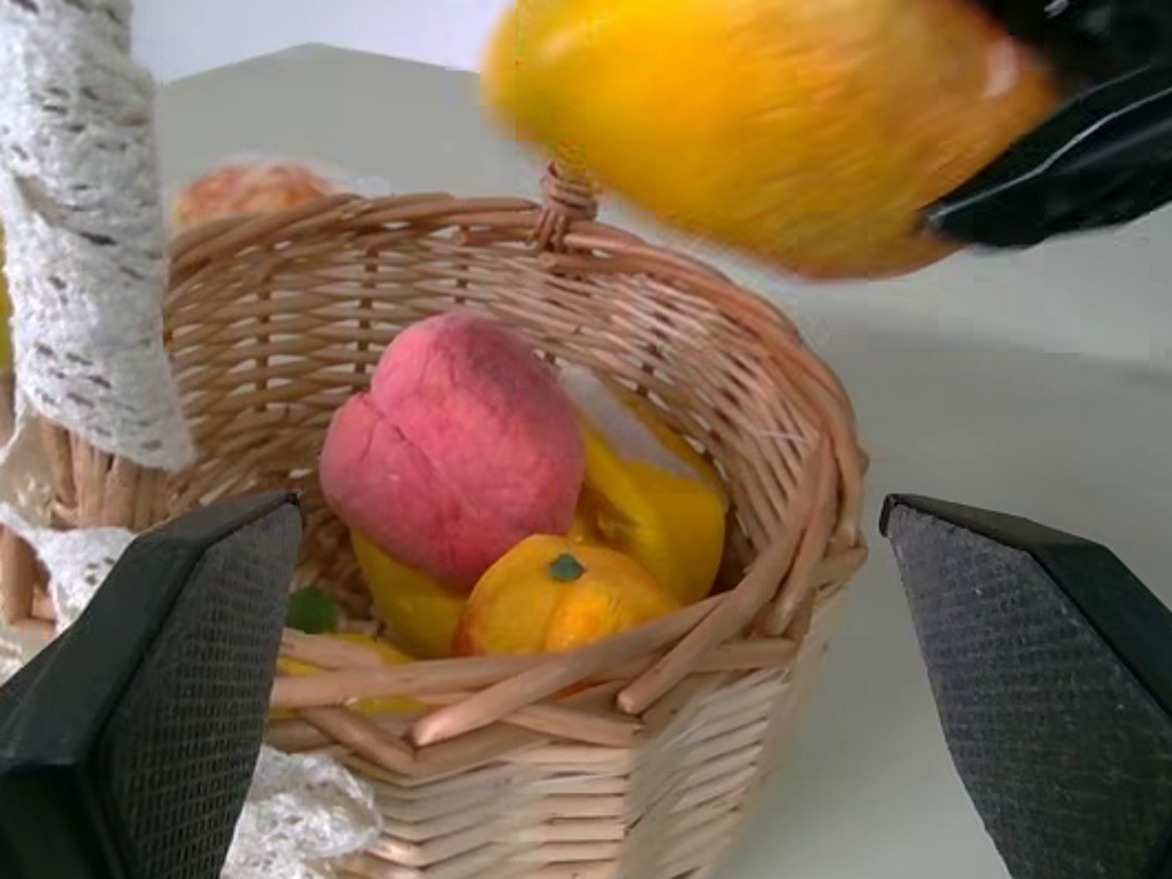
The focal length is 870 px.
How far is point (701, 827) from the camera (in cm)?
18.3
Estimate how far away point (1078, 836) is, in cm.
6.8
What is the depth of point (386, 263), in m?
0.274
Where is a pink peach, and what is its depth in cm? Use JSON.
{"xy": [454, 465], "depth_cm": 20.0}
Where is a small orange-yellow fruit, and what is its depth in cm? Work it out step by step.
Pixel: (549, 593)
Endpoints: (469, 598), (664, 585)
Size in the image = √((664 - 469)² + (598 - 585)²) = 195 px
Physical size ≈ 3.9 cm
Distance = focal length · physical size / size in the image = 870 · 3.9 / 195 = 17.4 cm
